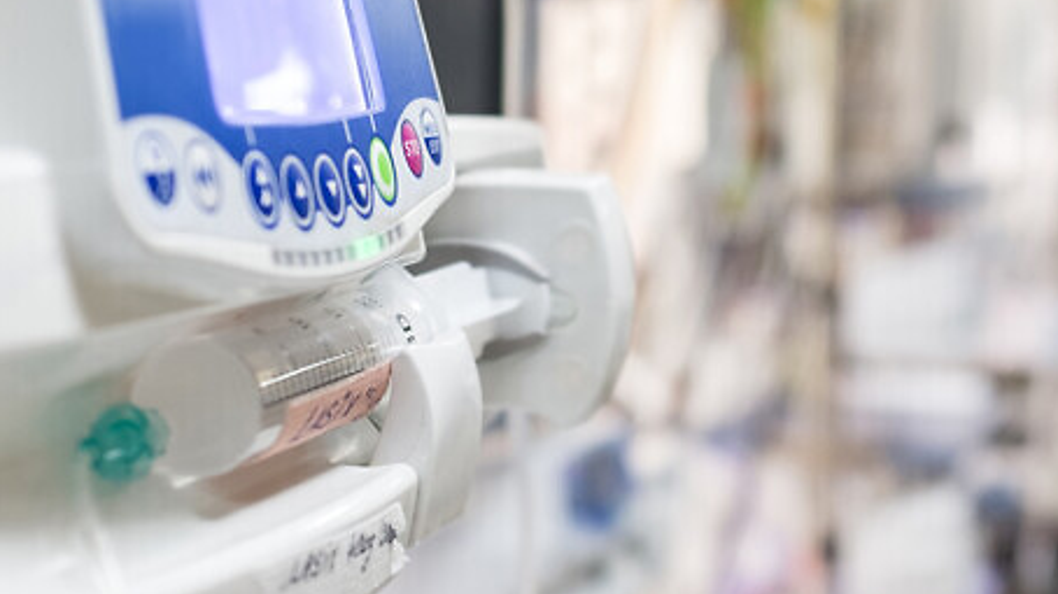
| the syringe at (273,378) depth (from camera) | 754 millimeters |
